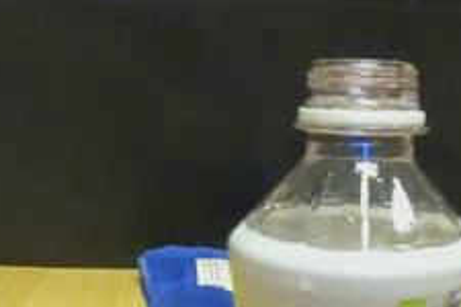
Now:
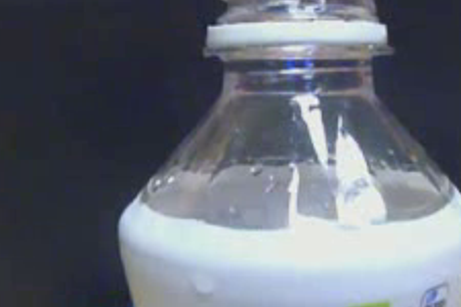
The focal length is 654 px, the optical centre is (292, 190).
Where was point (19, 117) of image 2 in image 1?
[138, 88]
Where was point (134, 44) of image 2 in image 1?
[235, 45]
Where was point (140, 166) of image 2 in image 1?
[221, 137]
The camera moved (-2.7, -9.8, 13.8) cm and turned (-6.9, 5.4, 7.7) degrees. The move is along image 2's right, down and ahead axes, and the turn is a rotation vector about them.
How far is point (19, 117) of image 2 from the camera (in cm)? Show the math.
In image 1: (138, 88)
Lens distortion: too large to triangulate
Estimated depth ≈ 42.7 cm
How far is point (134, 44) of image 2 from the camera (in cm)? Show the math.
In image 1: (235, 45)
Lens distortion: too large to triangulate
Estimated depth ≈ 43.0 cm
